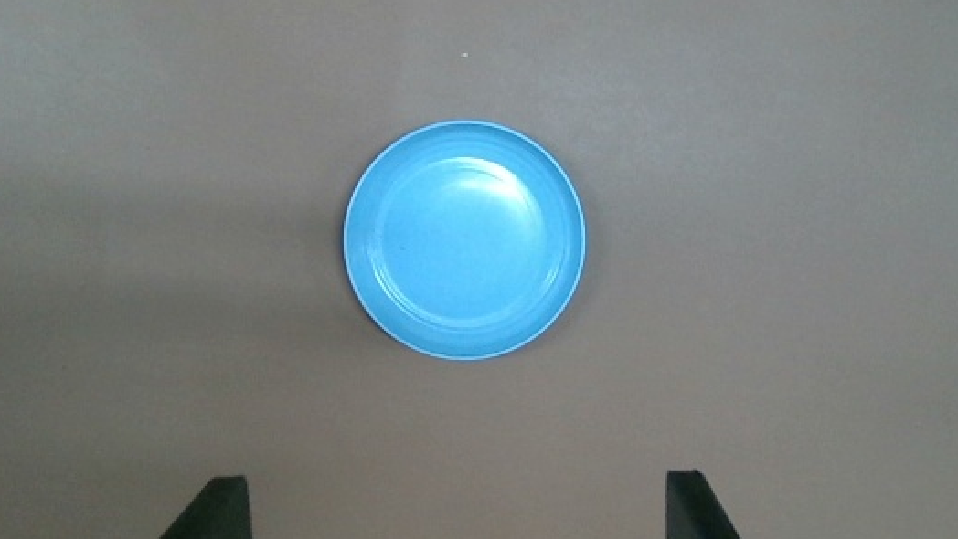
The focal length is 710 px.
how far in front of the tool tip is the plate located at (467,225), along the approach approx. 0.43 meters
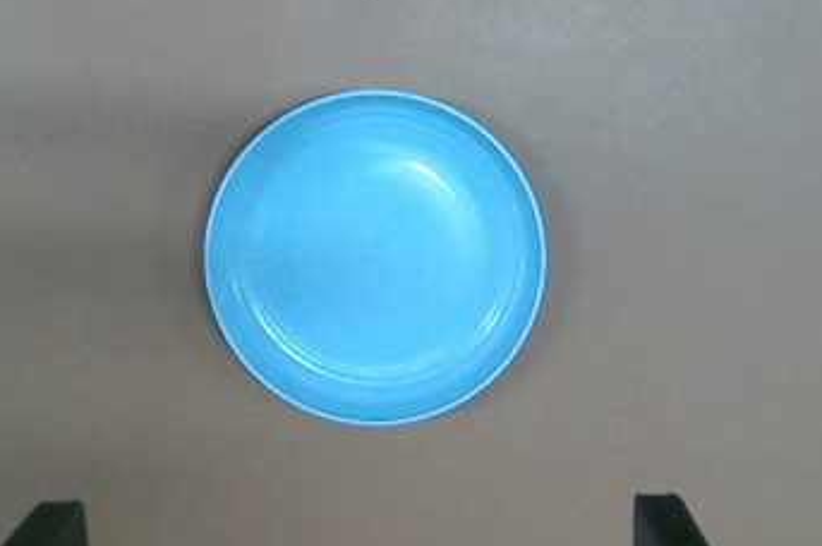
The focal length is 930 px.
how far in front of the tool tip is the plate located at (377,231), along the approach approx. 0.39 meters
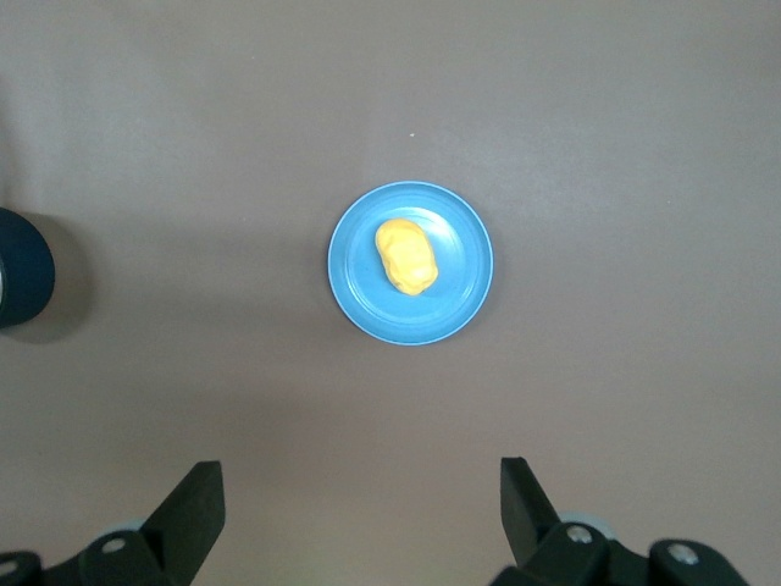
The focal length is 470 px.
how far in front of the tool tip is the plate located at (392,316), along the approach approx. 0.43 meters
